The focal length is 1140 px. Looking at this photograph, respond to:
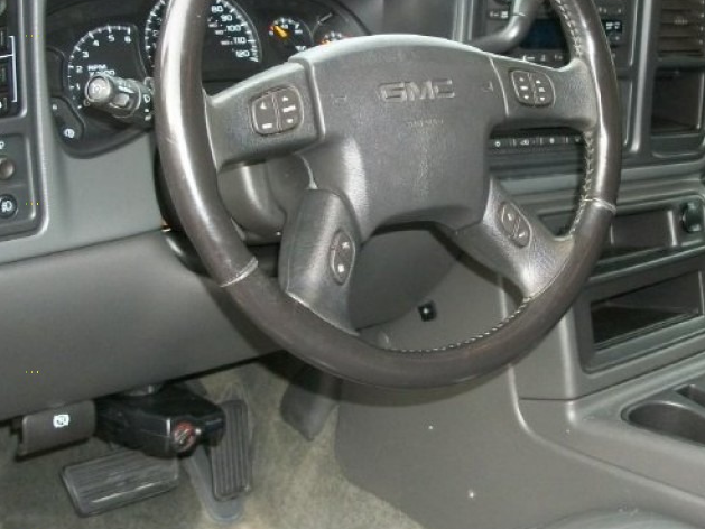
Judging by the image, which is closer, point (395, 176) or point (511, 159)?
point (395, 176)

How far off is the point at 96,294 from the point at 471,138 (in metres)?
0.62

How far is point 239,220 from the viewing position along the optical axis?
57.7 inches

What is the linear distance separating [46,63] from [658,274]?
1211 millimetres

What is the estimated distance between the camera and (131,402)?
2126 millimetres

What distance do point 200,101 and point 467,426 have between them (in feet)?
3.51

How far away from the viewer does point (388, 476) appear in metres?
2.30

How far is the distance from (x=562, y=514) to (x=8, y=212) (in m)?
1.02

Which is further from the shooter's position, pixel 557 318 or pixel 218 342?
pixel 218 342

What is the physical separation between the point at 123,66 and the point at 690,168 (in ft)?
3.80

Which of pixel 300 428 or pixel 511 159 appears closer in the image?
pixel 511 159

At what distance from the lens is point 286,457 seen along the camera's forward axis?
254cm

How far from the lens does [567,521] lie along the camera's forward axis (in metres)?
1.53

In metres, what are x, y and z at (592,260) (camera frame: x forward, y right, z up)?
(1.47, 0.31, 0.01)

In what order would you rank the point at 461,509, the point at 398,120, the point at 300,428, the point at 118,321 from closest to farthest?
the point at 398,120 < the point at 118,321 < the point at 461,509 < the point at 300,428

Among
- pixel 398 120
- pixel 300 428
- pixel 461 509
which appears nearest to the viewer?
pixel 398 120

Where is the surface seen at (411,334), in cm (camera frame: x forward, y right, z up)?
(223, 12, -14)

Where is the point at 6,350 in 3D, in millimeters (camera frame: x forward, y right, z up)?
(1651, -496, -123)

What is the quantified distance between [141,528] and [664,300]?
1.18 metres

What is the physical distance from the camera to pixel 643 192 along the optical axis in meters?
2.19

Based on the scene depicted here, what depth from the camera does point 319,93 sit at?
1.30 m

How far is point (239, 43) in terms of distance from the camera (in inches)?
71.2

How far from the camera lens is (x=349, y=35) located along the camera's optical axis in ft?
6.45
